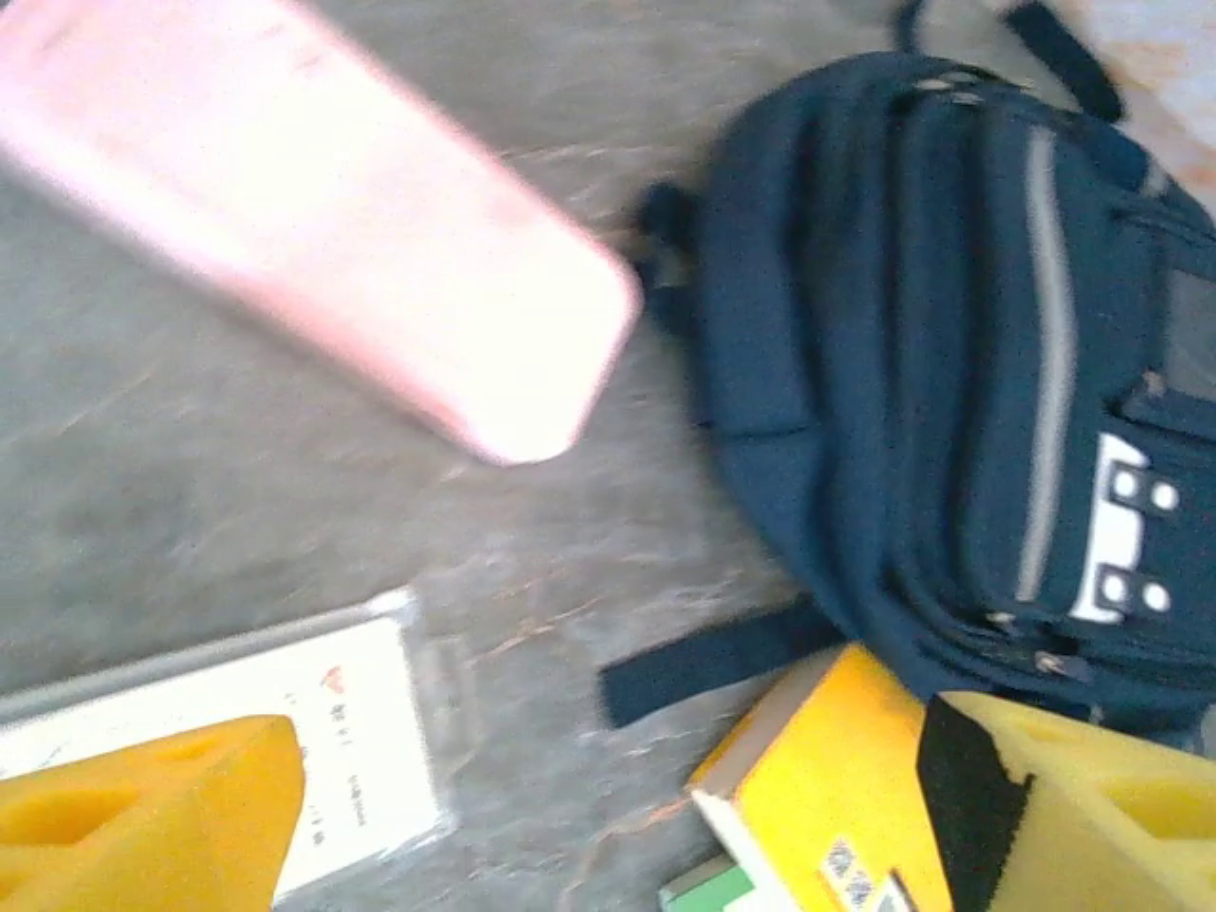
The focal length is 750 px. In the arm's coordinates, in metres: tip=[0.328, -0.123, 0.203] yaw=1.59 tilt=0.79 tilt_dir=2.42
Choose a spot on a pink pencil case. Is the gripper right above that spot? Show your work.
Pink pencil case: at (225, 132)
Where the gripper would land: (301, 612)
Offset right in the image ≈ -0.031 m
Offset up in the image ≈ 0.146 m
Image right, in the arm's axes = (cos(yaw), sin(yaw)) = (cos(1.59), sin(1.59)) = (-0.019, 1.000)
Image up, in the arm's axes = (-sin(yaw), cos(yaw)) = (-1.000, -0.019)
Move = offset right * image right + offset up * image up = -0.031 * (-0.019, 1.000) + 0.146 * (-1.000, -0.019) = (-0.145, -0.034) m
Goal = tip + move = (0.328, -0.123) + (-0.145, -0.034) = (0.183, -0.157) m
Distance to move = sqrt((-0.145)^2 + (-0.034)^2) = 0.149 m
Lined up (within 0.02 m)? 0.149 >= 0.02, so no
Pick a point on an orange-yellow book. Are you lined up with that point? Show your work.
Orange-yellow book: at (808, 793)
Where the gripper would land: (301, 612)
Offset right in the image ≈ 0.203 m
Offset up in the image ≈ -0.090 m
Image right, in the arm's axes = (cos(yaw), sin(yaw)) = (cos(1.59), sin(1.59)) = (-0.019, 1.000)
Image up, in the arm's axes = (-sin(yaw), cos(yaw)) = (-1.000, -0.019)
Move = offset right * image right + offset up * image up = 0.203 * (-0.019, 1.000) + (-0.090) * (-1.000, -0.019) = (0.086, 0.205) m
Goal = tip + move = (0.328, -0.123) + (0.086, 0.205) = (0.414, 0.082) m
Distance to move = sqrt(0.086^2 + 0.205^2) = 0.222 m
Lined up (within 0.02 m)? 0.222 >= 0.02, so no
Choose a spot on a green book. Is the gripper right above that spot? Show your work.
Green book: at (715, 884)
Where the gripper would land: (301, 612)
Offset right in the image ≈ 0.166 m
Offset up in the image ≈ -0.125 m
Image right, in the arm's axes = (cos(yaw), sin(yaw)) = (cos(1.59), sin(1.59)) = (-0.019, 1.000)
Image up, in the arm's axes = (-sin(yaw), cos(yaw)) = (-1.000, -0.019)
Move = offset right * image right + offset up * image up = 0.166 * (-0.019, 1.000) + (-0.125) * (-1.000, -0.019) = (0.122, 0.168) m
Goal = tip + move = (0.328, -0.123) + (0.122, 0.168) = (0.450, 0.045) m
Distance to move = sqrt(0.122^2 + 0.168^2) = 0.208 m
Lined up (within 0.02 m)? 0.208 >= 0.02, so no
